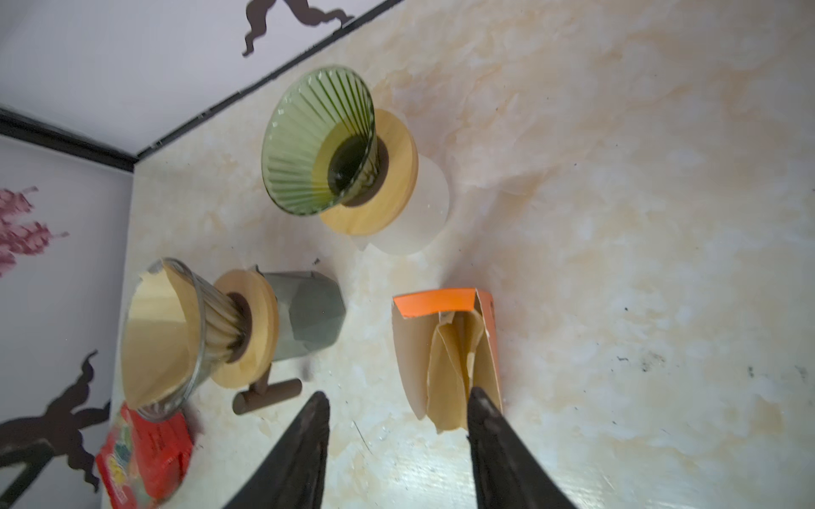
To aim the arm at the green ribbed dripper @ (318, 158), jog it 6.1 cm left and 3.8 cm up.
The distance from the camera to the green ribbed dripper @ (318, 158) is 23.9 cm.
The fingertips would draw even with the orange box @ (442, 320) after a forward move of 7.5 cm.
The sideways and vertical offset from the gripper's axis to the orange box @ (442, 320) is 3.1 cm right and 3.3 cm down.
